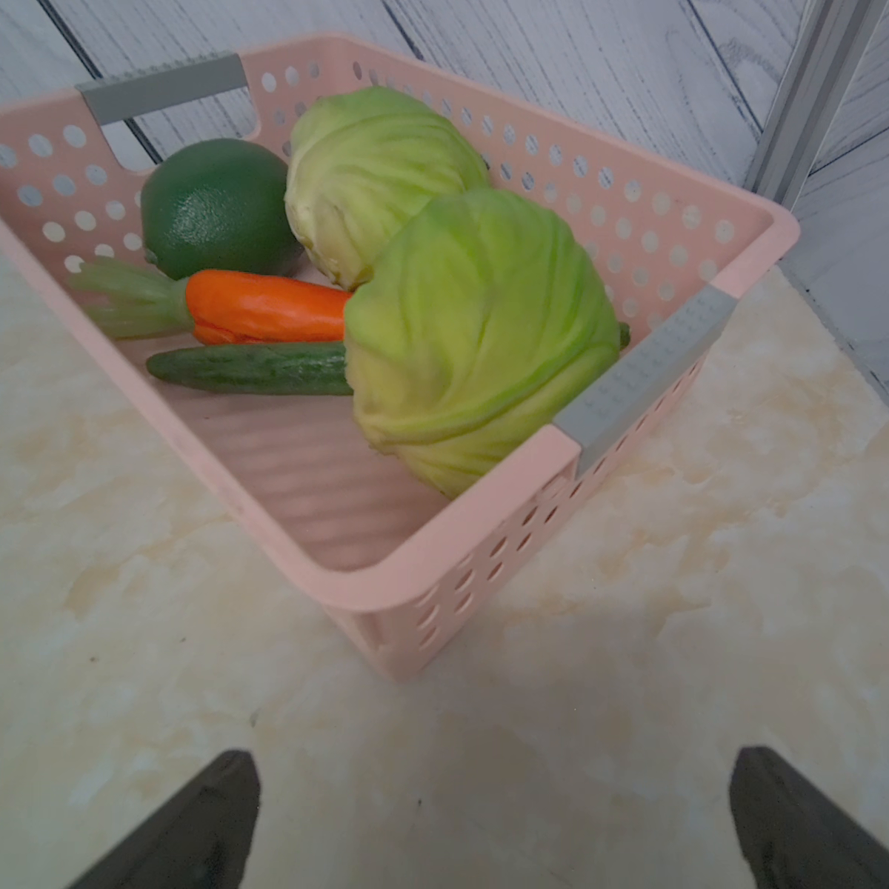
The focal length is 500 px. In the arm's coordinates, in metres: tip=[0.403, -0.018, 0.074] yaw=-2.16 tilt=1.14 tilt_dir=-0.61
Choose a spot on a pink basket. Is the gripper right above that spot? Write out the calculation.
Pink basket: at (376, 592)
Going straight down, the gripper lands at: (490, 792)
Error right in the image ≈ -0.024 m
Error up in the image ≈ 0.019 m
Image right, in the arm's axes = (cos(yaw), sin(yaw)) = (cos(-2.16), sin(-2.16)) = (-0.556, -0.831)
Image up, in the arm's axes = (-sin(yaw), cos(yaw)) = (0.831, -0.556)
Move = error right × image right + error up × image up = -0.024 × (-0.556, -0.831) + 0.019 × (0.831, -0.556) = (0.029, 0.009) m
Goal = tip + move = (0.403, -0.018) + (0.029, 0.009) = (0.432, -0.009) m
Length of the move = √(0.029² + 0.009²) = 0.030 m
Lined up (within 0.02 m)? 0.030 ≥ 0.02, so no
